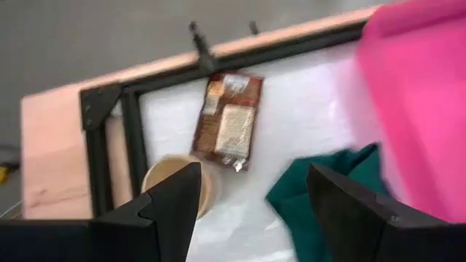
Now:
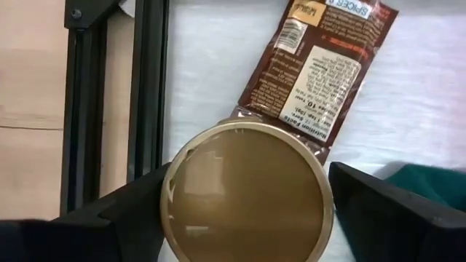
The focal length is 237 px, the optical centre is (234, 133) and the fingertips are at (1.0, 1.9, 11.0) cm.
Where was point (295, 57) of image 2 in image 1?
[215, 116]
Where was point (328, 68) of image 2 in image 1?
[235, 115]
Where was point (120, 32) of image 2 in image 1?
[114, 126]
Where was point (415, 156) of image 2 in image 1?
[300, 151]
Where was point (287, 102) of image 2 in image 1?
[217, 142]
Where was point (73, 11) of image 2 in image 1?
[87, 120]
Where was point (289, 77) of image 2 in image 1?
[215, 127]
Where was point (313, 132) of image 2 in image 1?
[237, 154]
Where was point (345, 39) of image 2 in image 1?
[240, 97]
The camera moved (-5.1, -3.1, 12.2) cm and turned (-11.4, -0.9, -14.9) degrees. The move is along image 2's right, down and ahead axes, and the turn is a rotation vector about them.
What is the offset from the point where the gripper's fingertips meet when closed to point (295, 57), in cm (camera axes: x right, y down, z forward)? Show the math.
Same point in image 1: (215, 116)
Lens distortion: small
Corrected for the turn = (215, 116) rotated by (11.4, 0.9, 14.9) degrees = (230, 64)
Disparity in x = 230 - 295 = -65 px
Pixels from centre = 230 - 234 = -4 px
Depth = (focal length * move right - pixels from centre * move ahead) / disparity = (237 * (-5.1) - (-4) * 12.2) / (-65) = (-1208.7 - (-48.8)) / (-65) = -1159.9 / (-65) = 17.8 cm
Right of the camera = (x - centre x) * depth / focal length = (295 - 234) * 17.8 / 237 = 4.6 cm
Down from the camera = (y - centre y) * depth / focal length = (57 - 133) * 17.8 / 237 = -5.7 cm
Offset = (right, down, depth) - fingertips = (4.6, -5.7, 17.8) - (1.0, 1.9, 11.0) = (3.6, -7.6, 6.8) cm
If I closed now, would that point be between the fingertips? no
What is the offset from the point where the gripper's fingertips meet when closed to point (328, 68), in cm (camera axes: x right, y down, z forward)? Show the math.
Same point in image 1: (235, 115)
Lens distortion: small
Corrected for the turn = (235, 115) rotated by (11.4, 0.9, 14.9) degrees = (250, 68)
Disparity in x = 250 - 328 = -78 px
Pixels from centre = 250 - 234 = 16 px
Depth = (focal length * move right - pixels from centre * move ahead) / disparity = (237 * (-5.1) - 16 * 12.2) / (-78) = (-1208.7 - 195.2) / (-78) = -1403.9 / (-78) = 18.0 cm
Right of the camera = (x - centre x) * depth / focal length = (328 - 234) * 18.0 / 237 = 7.1 cm
Down from the camera = (y - centre y) * depth / focal length = (68 - 133) * 18.0 / 237 = -4.9 cm
Offset = (right, down, depth) - fingertips = (7.1, -4.9, 18.0) - (1.0, 1.9, 11.0) = (6.1, -6.8, 7.0) cm
If I closed now, would that point be between the fingertips? no
